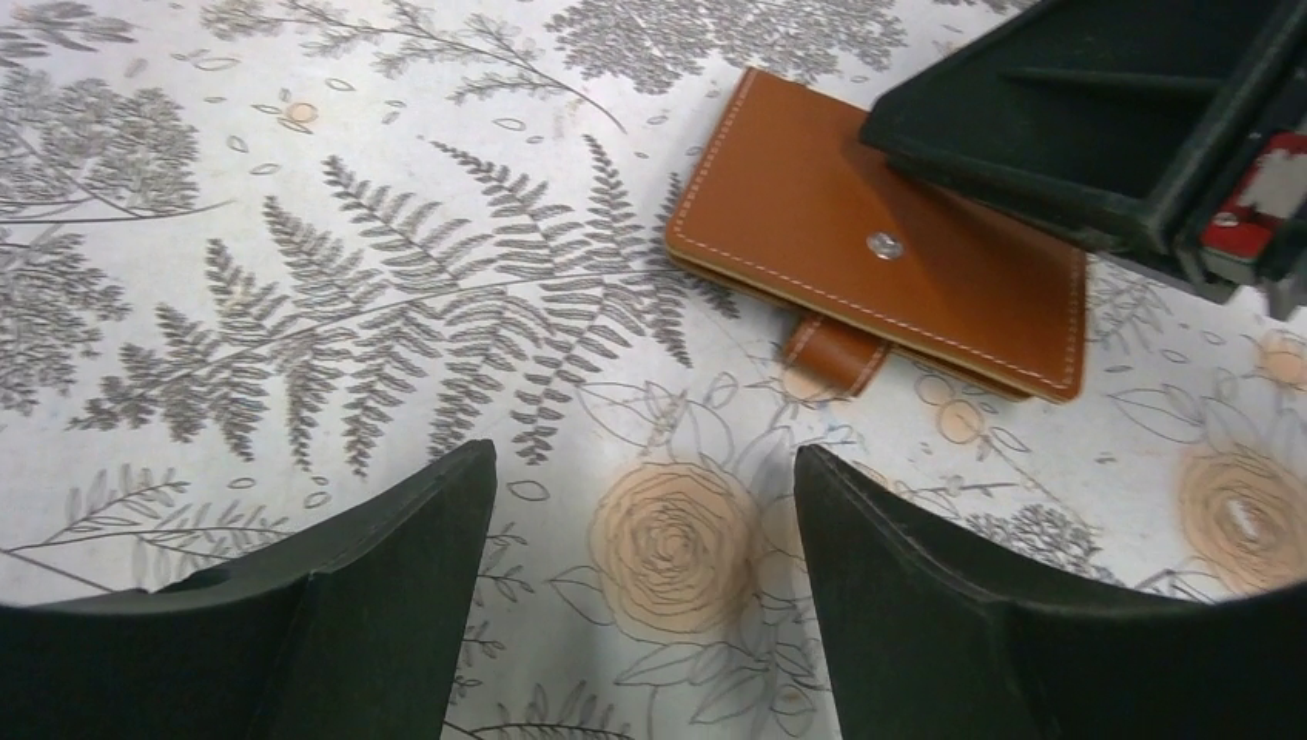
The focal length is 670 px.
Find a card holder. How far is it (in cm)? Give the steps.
Pixel: (910, 273)
Edges: (703, 158), (1075, 397)
Apparent size = sqrt((1075 - 703)^2 + (397 - 158)^2) = 442 px
True size ≈ 10.5 cm
Depth = focal length * true size / apparent size = 670 * 10.5 / 442 = 15.9 cm
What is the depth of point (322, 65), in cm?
19.5
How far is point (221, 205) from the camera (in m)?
0.173
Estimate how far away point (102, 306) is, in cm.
15.9
